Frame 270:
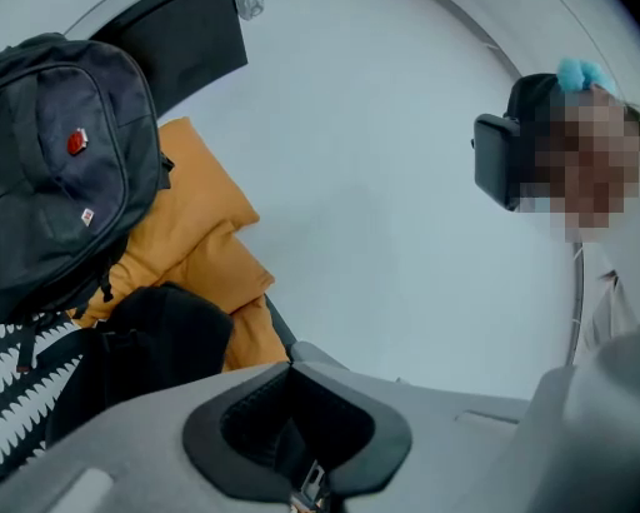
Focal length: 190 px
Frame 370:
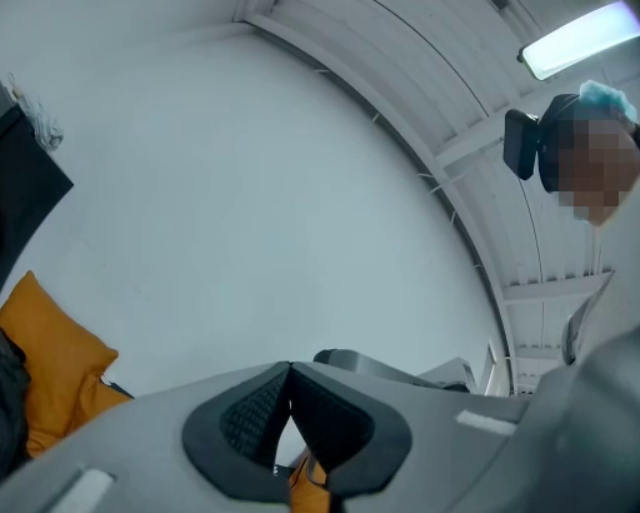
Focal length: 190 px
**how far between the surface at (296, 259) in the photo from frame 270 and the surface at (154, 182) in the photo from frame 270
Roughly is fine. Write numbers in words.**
fifty-three centimetres

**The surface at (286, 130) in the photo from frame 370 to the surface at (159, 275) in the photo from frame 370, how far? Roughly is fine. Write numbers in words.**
one hundred eleven centimetres

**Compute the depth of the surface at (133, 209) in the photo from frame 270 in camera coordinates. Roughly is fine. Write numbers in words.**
twenty centimetres

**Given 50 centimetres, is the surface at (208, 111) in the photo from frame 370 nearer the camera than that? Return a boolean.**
false

